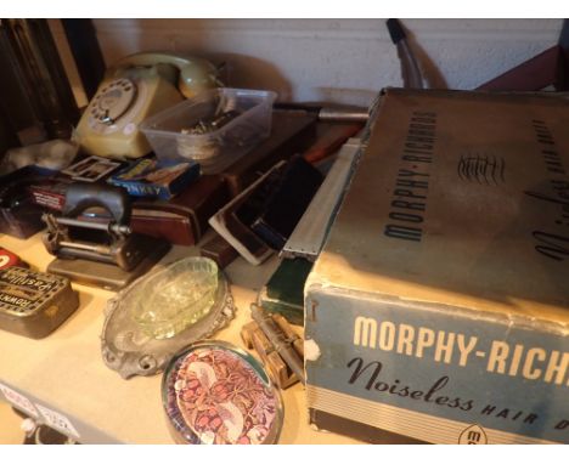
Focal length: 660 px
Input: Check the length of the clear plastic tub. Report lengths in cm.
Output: My estimate is 15.5 cm.
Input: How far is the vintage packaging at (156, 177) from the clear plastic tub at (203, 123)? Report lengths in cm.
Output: About 11.7 cm.
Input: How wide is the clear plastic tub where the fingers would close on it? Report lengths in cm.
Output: 9.8 cm wide.
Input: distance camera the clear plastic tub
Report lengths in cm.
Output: The camera is 81.5 cm from the clear plastic tub.
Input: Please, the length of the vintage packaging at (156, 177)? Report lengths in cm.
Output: Around 10.1 cm, longest side.
